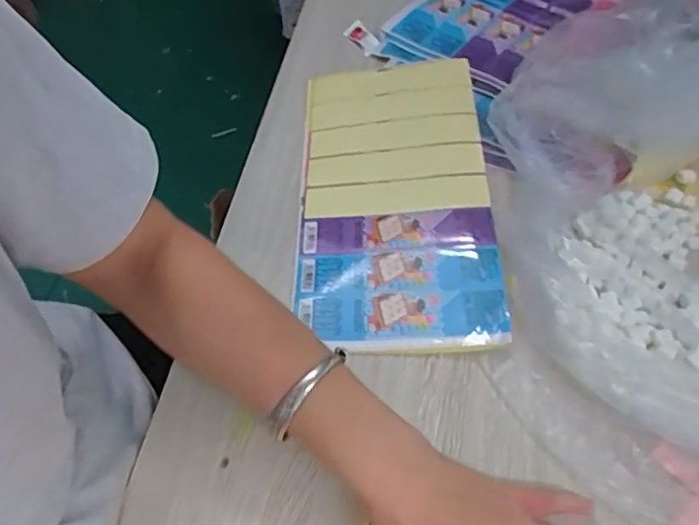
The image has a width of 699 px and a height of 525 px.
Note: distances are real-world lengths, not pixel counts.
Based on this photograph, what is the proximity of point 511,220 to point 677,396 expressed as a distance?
198 mm

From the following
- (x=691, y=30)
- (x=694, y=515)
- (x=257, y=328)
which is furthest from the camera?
(x=691, y=30)

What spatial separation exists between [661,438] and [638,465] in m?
0.03

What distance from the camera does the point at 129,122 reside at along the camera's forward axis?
0.31 m

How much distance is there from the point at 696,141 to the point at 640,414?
0.23 m

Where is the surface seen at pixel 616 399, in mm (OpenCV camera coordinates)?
(189, 97, 396)

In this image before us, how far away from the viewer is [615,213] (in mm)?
501

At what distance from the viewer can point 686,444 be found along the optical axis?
37.7 cm

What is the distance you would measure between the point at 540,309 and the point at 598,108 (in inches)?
7.43

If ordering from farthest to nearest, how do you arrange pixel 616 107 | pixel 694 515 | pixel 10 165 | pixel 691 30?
pixel 691 30 → pixel 616 107 → pixel 694 515 → pixel 10 165

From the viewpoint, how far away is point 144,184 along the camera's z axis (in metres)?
0.31

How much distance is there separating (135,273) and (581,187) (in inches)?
15.46

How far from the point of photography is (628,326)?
17.22 inches

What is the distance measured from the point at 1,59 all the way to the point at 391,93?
1.379 feet

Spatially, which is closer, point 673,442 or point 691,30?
point 673,442

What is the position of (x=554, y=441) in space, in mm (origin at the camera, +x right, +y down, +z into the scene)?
(147, 128, 399)

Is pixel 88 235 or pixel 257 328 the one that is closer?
pixel 88 235

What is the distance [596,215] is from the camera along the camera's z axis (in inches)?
19.74

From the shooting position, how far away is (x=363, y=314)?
457 mm

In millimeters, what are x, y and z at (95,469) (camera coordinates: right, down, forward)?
(-161, 131, 356)

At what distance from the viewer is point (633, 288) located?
0.46 m

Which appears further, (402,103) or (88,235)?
(402,103)

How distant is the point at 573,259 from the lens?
474 millimetres
